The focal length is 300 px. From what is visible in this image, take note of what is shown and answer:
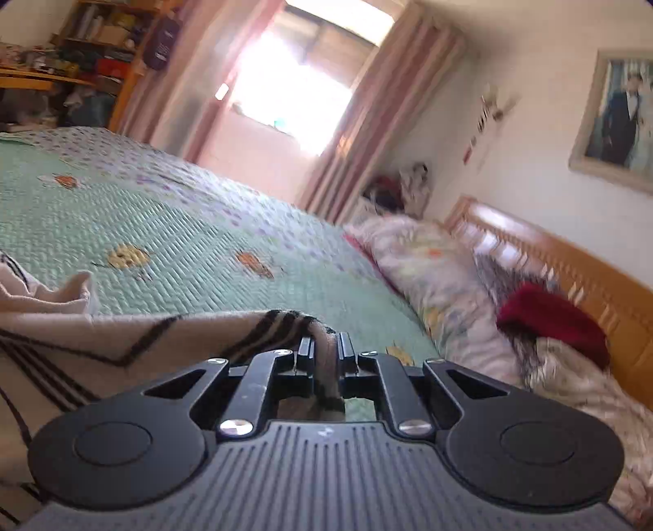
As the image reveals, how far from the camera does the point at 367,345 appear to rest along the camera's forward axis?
1.944 feet

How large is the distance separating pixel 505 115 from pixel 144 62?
2634mm

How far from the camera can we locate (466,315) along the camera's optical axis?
70.3 cm

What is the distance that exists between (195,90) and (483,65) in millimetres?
2491

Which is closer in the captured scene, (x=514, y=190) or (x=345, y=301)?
(x=345, y=301)

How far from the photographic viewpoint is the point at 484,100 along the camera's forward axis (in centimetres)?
176.3

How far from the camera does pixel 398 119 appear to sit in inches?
87.72

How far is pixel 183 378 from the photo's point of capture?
74 mm

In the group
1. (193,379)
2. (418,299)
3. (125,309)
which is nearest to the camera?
(193,379)

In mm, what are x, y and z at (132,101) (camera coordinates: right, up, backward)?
(-1478, 1242, -1717)

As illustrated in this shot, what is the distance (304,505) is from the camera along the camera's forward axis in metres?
0.04

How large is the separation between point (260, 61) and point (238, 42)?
0.972ft

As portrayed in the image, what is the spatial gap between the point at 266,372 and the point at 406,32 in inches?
111.83

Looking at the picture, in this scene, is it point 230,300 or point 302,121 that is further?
point 302,121

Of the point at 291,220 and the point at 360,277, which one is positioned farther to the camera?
the point at 291,220

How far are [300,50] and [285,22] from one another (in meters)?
0.36

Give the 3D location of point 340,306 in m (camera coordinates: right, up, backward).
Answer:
(0.032, -0.096, -0.711)

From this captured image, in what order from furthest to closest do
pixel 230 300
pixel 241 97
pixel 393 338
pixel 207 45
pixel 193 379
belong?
pixel 241 97, pixel 207 45, pixel 393 338, pixel 230 300, pixel 193 379

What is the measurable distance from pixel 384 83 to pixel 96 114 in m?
2.28

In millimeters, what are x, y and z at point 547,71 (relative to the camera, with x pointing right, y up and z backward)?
(1493, 1311, -1327)

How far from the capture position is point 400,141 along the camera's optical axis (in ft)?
7.68

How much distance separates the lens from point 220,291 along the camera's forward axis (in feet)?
1.74

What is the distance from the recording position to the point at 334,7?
208.4 cm
